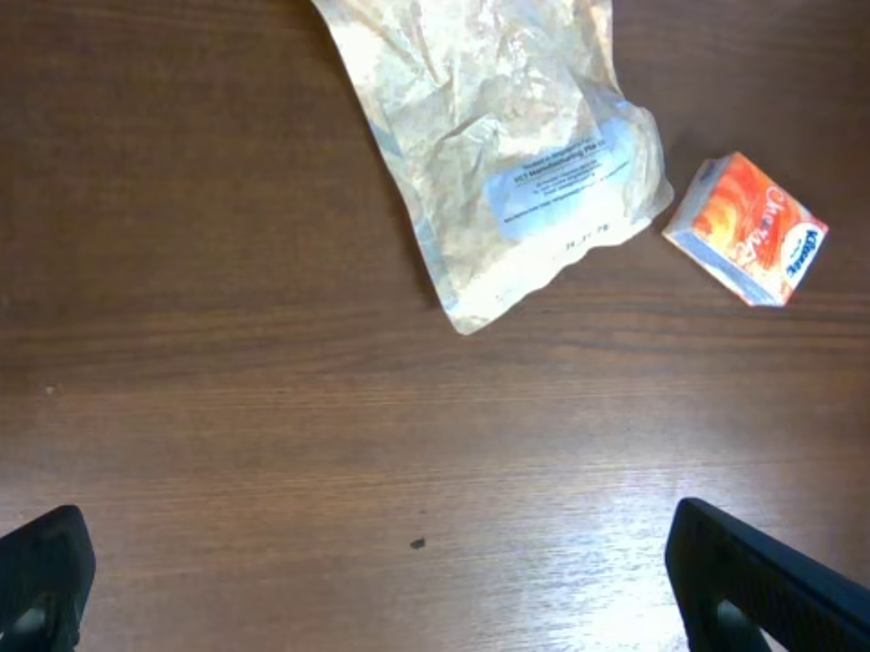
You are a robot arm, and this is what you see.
**Question:** For the fingertips to meet the pale pouch near (x=521, y=147), what sideways, vertical and forward/back shift is required in centimeters? Answer in a sentence.
**Answer:** Expressed in the hand's own frame, the displacement to the pale pouch near (x=521, y=147) is 6.6 cm to the right, 2.5 cm up and 22.3 cm forward.

**Question:** Exercise: find the lateral displacement from the fingertips to the small orange packet near (x=742, y=227). I need it in centimeters. Answer in a sentence.
**Answer:** Compared with the fingertips, the small orange packet near (x=742, y=227) sits off to the side by 18.9 cm to the right.

**Question:** Camera distance of the small orange packet near (x=742, y=227) in centimeters? Answer in a sentence.
**Answer:** The depth of the small orange packet near (x=742, y=227) is 30.8 cm.

